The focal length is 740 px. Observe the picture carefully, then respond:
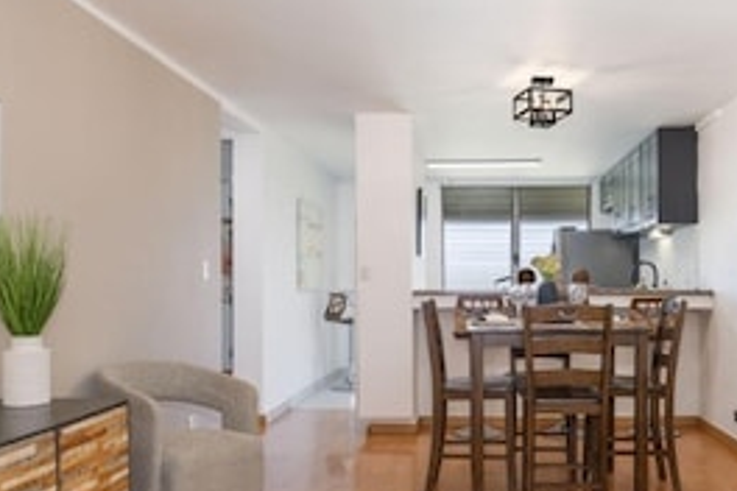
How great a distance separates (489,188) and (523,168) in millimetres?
1135

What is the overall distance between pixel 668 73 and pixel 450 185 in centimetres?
496

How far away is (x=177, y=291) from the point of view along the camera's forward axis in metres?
4.50

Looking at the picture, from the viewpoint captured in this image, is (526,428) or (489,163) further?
(489,163)

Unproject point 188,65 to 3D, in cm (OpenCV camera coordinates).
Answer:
(-100, -102, 457)

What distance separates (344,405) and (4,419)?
178 inches

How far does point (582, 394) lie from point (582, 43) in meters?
1.82

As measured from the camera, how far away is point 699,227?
5.70 m

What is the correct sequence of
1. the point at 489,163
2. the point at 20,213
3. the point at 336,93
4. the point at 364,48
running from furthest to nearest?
the point at 489,163
the point at 336,93
the point at 364,48
the point at 20,213

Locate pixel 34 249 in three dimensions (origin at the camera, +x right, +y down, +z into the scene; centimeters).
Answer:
(-116, 3, 284)

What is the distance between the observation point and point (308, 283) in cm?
753

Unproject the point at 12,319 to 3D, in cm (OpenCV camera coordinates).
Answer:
(-121, 27, 276)

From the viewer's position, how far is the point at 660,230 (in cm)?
667

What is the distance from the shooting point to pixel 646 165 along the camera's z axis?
20.1 ft

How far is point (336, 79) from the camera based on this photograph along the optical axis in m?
4.73

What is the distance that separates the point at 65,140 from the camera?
3440 millimetres

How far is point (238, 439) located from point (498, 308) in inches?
84.3

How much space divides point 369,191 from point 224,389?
244 cm

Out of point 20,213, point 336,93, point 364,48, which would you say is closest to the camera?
point 20,213

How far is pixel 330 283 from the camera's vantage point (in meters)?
8.71

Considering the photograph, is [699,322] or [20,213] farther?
[699,322]

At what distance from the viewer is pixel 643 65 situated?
4188 millimetres

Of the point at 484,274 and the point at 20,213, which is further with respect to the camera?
the point at 484,274
